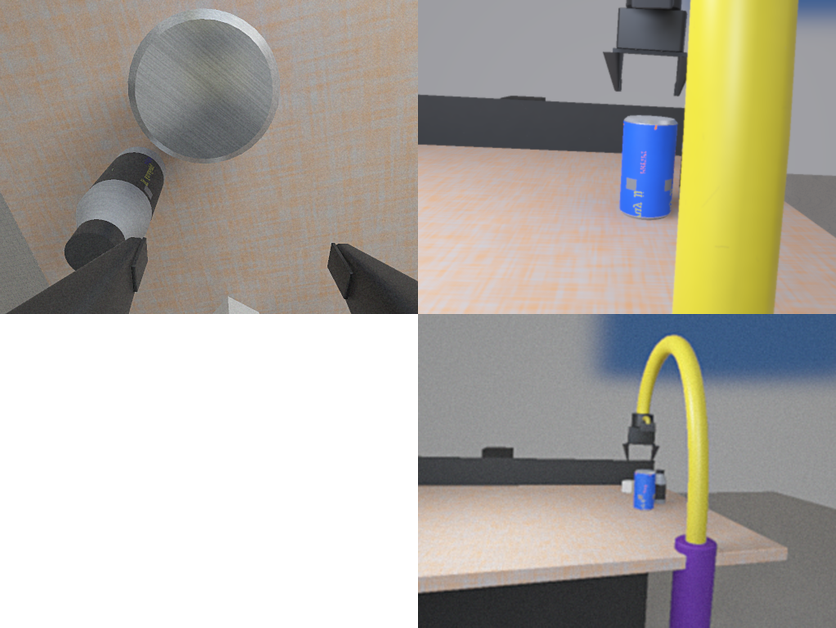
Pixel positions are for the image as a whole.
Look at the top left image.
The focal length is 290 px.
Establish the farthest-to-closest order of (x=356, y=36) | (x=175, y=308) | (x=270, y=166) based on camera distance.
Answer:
1. (x=175, y=308)
2. (x=270, y=166)
3. (x=356, y=36)

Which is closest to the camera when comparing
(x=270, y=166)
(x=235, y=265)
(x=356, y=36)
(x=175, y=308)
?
(x=356, y=36)

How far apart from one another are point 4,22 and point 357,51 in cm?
27.6

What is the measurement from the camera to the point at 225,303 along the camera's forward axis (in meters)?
0.316

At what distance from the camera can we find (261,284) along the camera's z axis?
0.315 m

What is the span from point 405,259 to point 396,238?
2.9 centimetres

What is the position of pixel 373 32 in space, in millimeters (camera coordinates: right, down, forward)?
(127, -96, 226)

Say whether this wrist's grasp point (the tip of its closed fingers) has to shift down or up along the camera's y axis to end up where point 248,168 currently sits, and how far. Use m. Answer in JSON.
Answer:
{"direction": "up", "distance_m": 0.028}

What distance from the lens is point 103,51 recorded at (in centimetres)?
23.3

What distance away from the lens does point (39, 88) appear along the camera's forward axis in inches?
9.59

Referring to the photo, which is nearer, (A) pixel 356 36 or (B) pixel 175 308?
(A) pixel 356 36

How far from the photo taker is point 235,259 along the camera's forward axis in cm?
30.3

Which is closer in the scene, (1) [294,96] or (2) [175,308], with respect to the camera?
(1) [294,96]

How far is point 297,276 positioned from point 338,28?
0.791ft

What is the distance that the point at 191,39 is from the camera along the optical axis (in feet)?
0.380

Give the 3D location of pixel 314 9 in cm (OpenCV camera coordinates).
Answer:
(7.9, -11.1, 22.1)

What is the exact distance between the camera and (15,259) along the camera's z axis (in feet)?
4.789

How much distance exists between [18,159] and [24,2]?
0.429ft

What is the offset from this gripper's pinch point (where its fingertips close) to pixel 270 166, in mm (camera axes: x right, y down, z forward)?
(45, -30, 148)

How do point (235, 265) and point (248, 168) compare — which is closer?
point (248, 168)

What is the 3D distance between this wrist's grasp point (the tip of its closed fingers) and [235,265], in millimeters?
203

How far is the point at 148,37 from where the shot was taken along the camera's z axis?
118mm

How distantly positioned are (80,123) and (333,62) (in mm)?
216

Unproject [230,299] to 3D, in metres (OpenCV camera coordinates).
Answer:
(0.024, 0.155, 0.320)

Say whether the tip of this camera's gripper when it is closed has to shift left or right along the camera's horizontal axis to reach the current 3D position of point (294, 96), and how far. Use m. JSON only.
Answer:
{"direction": "right", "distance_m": 0.060}

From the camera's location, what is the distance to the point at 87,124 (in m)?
0.254

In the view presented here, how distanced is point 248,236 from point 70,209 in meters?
0.177
